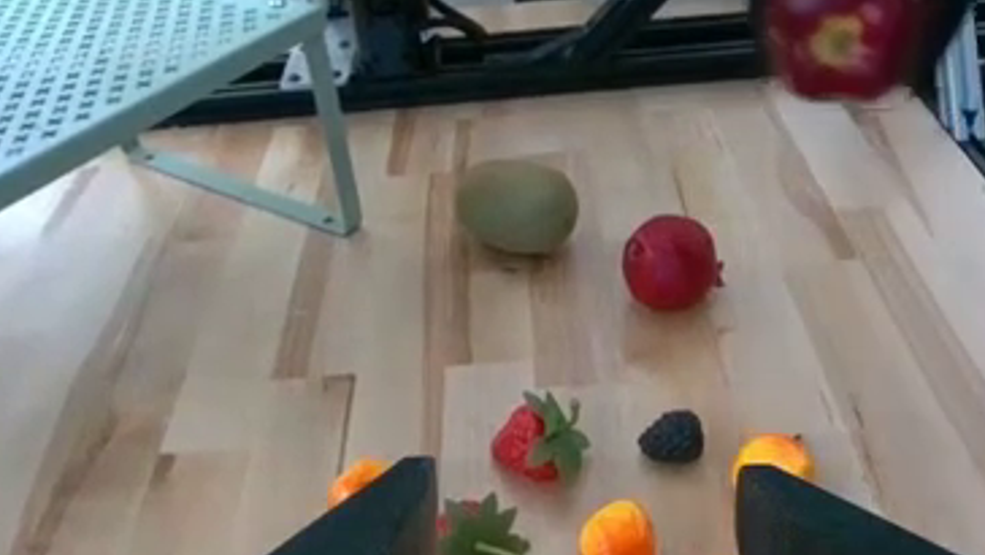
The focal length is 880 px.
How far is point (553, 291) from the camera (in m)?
0.468
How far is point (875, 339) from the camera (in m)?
0.421
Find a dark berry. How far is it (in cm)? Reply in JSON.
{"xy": [672, 442], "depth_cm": 36.4}
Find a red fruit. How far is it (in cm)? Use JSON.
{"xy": [672, 266], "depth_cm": 42.4}
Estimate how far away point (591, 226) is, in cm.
51.1
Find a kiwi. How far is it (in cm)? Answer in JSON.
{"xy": [515, 190], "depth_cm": 46.8}
